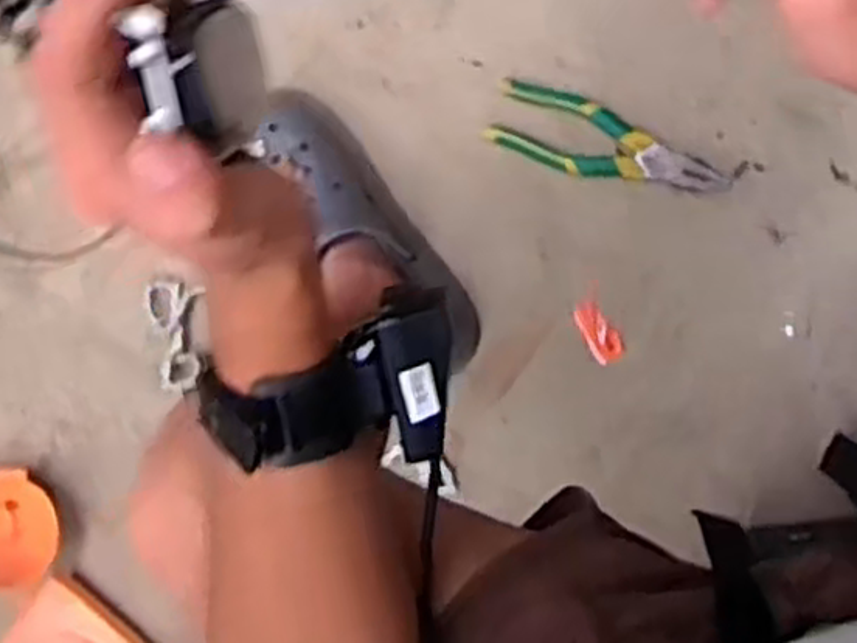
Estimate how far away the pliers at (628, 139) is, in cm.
90.6
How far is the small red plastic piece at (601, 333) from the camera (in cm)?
92.0
